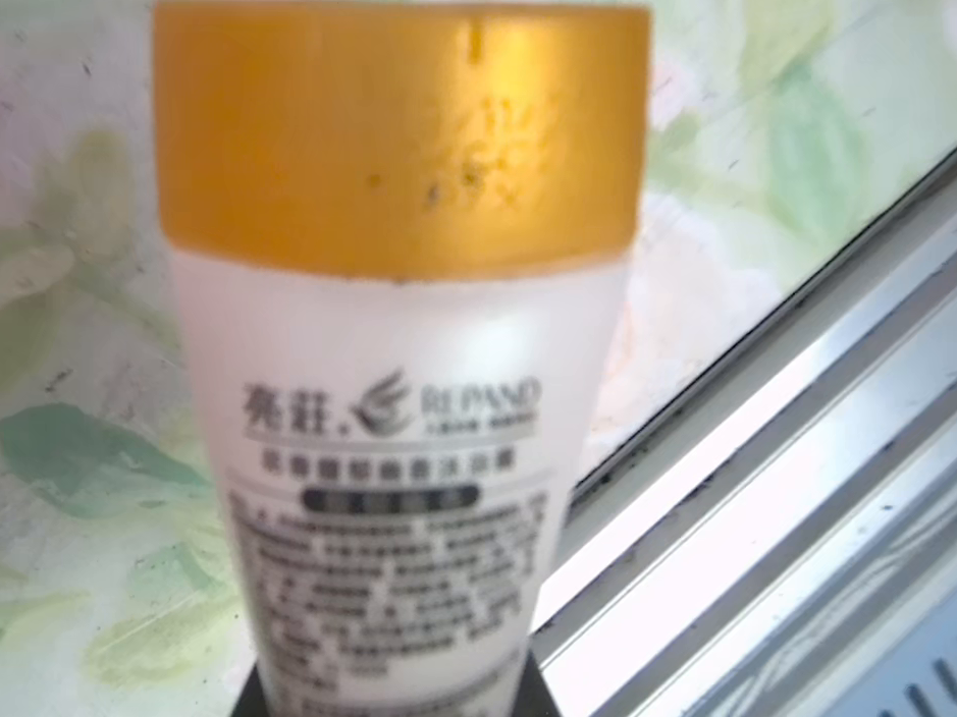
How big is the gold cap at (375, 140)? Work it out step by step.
Real span ≈ 4.1 cm
Edges: (155, 137), (643, 144)
Span in the image = √((643 - 155)² + (144 - 137)²) = 488 px
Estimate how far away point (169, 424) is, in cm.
16.3
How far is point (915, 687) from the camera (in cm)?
20.5
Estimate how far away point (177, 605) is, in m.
0.166
